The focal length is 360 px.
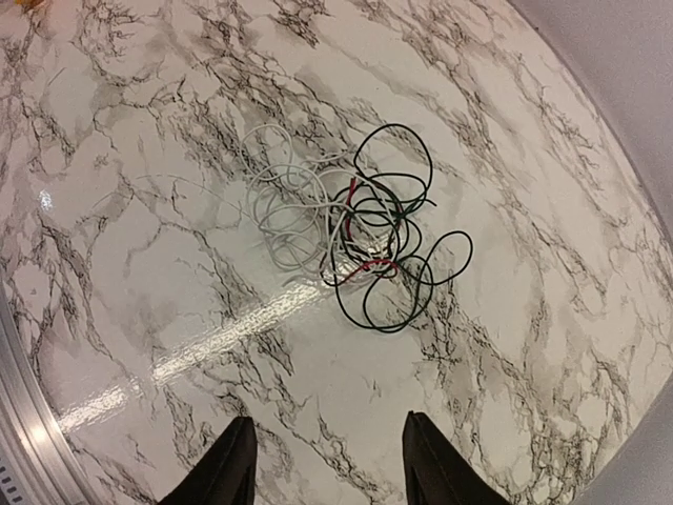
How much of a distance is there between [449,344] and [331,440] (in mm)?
123

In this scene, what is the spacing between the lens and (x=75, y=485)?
0.22 m

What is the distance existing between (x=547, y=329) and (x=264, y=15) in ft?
1.42

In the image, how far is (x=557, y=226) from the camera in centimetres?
32.0

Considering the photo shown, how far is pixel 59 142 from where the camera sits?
0.919 ft

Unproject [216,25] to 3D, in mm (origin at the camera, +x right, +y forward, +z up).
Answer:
(-120, 326, 240)

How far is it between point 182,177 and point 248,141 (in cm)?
6.5

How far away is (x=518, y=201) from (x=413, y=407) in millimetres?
216

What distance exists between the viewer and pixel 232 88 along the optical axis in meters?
0.31

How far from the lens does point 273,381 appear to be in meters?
0.26

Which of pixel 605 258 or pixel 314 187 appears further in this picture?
pixel 605 258

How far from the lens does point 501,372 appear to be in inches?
11.09

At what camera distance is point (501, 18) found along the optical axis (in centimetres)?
38.1

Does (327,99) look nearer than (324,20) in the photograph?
Yes

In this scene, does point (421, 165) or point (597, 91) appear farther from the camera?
point (597, 91)

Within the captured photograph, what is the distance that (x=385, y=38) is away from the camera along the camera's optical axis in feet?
1.13

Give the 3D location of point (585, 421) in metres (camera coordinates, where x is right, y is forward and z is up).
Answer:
(0.266, 0.280, -0.177)
